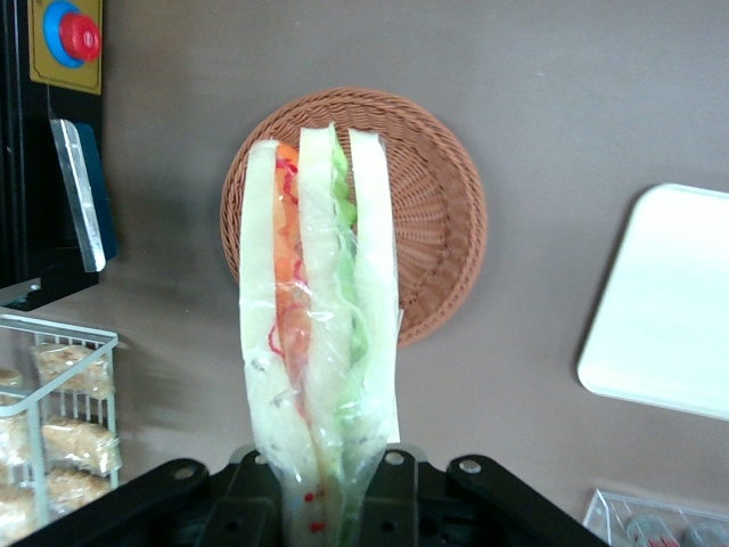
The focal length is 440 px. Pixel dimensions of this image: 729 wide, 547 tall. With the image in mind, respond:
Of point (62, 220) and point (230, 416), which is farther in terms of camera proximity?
point (230, 416)

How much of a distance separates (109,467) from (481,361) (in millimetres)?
562

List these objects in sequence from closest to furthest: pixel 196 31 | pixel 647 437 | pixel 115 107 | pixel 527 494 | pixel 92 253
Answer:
pixel 527 494 → pixel 92 253 → pixel 196 31 → pixel 115 107 → pixel 647 437

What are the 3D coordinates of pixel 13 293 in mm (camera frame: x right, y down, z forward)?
(-346, 14, 428)

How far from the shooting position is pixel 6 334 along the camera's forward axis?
638 millimetres

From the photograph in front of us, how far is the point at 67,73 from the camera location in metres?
0.446

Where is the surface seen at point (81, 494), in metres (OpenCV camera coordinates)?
(-0.430, 0.322, 0.660)

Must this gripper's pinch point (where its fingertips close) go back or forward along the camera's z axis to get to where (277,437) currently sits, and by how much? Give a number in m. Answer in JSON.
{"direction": "back", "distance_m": 0.053}

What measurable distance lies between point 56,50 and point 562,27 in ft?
1.652

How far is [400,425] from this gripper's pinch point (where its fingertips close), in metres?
0.485

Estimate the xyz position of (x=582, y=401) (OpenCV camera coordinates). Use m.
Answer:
(0.283, 0.161, 0.579)

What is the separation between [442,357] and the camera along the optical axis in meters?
0.580

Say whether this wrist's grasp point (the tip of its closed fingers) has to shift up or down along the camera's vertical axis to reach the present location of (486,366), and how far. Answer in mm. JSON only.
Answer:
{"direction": "down", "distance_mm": 61}

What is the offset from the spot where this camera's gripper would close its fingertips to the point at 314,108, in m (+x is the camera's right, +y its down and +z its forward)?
(-0.042, -0.228, 0.290)

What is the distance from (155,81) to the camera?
1.677 ft

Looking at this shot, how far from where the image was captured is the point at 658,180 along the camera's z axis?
488 millimetres

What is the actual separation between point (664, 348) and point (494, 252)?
244mm

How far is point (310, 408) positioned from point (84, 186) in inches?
17.59

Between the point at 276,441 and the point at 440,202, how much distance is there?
429mm

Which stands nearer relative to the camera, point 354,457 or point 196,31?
point 354,457

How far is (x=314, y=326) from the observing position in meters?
0.114

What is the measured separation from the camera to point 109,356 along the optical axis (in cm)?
60.8

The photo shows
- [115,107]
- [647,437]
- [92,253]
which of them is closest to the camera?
[92,253]

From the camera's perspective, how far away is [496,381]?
58.3 cm

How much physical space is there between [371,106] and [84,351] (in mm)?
502

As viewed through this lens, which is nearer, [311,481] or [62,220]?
[311,481]

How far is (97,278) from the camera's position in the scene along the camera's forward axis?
1.838ft
